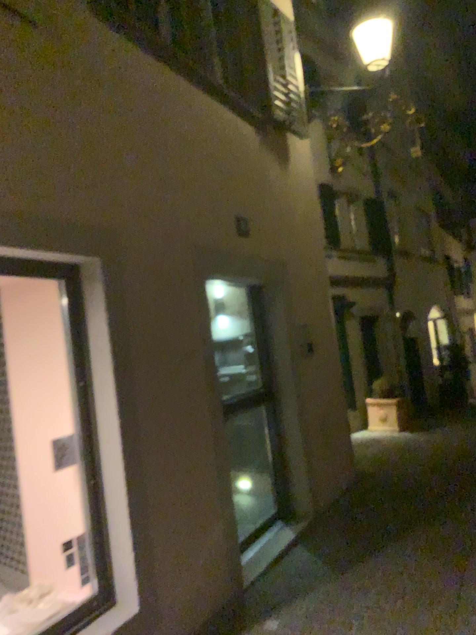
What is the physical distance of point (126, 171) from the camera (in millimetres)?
2924

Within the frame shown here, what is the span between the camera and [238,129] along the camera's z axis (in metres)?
4.36

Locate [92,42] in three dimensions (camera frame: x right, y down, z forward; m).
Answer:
(-0.76, -1.40, 2.80)

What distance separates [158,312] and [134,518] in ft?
3.56

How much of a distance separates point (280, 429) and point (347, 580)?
151 centimetres

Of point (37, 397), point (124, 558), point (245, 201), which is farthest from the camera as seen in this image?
point (245, 201)

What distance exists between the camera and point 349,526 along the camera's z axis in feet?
14.6

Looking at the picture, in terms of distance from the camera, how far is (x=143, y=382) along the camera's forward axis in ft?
9.13

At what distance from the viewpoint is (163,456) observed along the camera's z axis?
2879 millimetres

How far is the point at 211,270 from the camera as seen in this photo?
145 inches

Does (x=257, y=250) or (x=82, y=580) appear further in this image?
(x=257, y=250)

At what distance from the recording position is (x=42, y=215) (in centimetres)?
234

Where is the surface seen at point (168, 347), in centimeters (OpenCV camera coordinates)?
(-39, 21, 307)

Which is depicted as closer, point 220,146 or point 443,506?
point 220,146

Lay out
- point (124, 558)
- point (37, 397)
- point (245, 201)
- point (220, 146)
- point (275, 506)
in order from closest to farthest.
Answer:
point (124, 558) < point (37, 397) < point (220, 146) < point (245, 201) < point (275, 506)

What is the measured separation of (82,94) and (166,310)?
121cm

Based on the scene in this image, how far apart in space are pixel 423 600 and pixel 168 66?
3671 mm

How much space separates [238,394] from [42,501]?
221cm

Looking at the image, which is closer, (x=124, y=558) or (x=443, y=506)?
(x=124, y=558)

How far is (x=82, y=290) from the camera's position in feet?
8.90

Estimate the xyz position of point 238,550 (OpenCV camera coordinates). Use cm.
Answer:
(1, 169, 378)

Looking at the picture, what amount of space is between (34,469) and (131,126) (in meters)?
1.92

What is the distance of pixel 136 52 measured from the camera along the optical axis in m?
3.18
